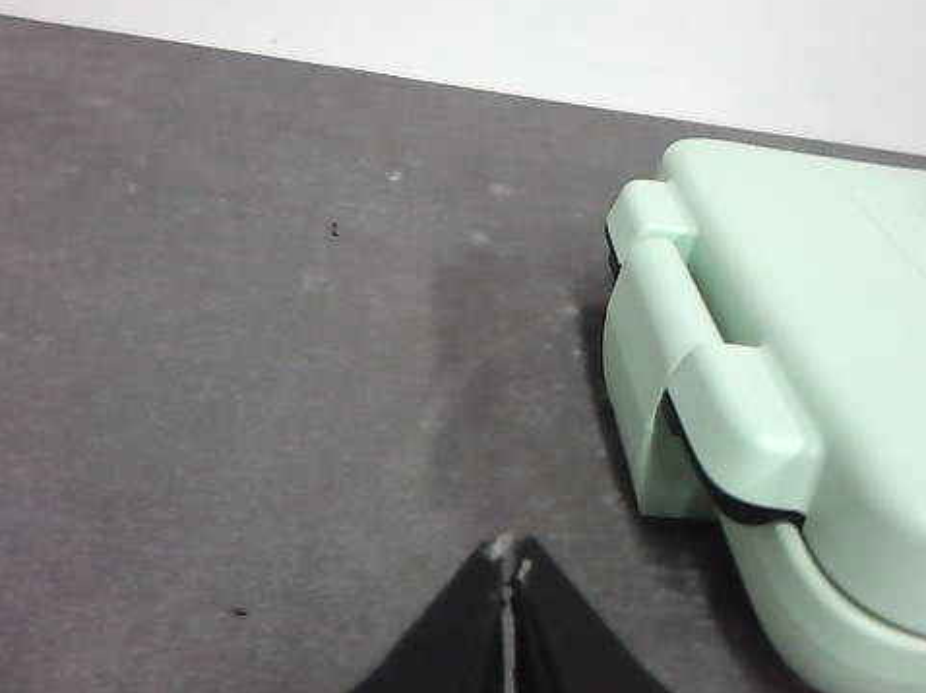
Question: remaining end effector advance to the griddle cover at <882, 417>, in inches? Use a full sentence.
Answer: The gripper's remaining advance to be level with the griddle cover at <882, 417> is 4.0in.

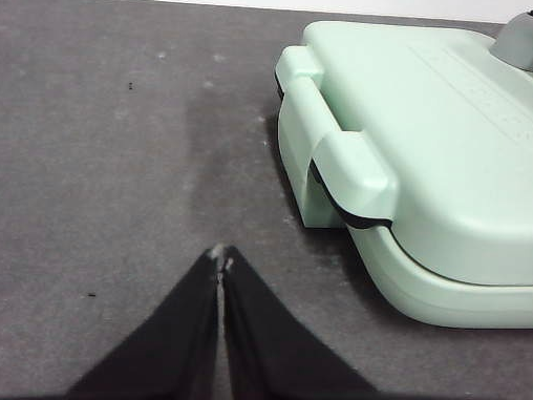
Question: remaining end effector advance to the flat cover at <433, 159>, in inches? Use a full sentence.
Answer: The gripper's remaining advance to be level with the flat cover at <433, 159> is 4.2in.

